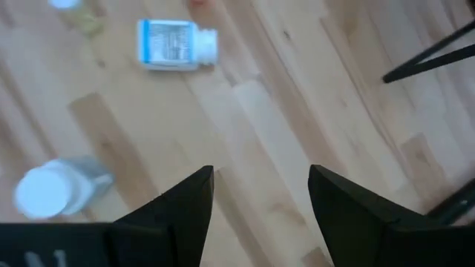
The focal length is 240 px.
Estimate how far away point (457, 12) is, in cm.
37.6
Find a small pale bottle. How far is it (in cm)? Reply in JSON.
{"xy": [78, 12], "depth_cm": 24.0}
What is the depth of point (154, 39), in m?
0.256
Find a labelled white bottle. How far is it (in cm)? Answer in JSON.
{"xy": [61, 185], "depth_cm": 19.6}
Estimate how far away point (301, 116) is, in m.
0.323
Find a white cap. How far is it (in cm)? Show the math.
Pixel: (206, 51)
Opposite edges: (207, 29), (207, 64)
Size in pixels = 64 - 29 = 35 px
Real size ~ 3.8 cm
Depth = focal length * real size / size in pixels = 240 * 3.8 / 35 = 26.1 cm
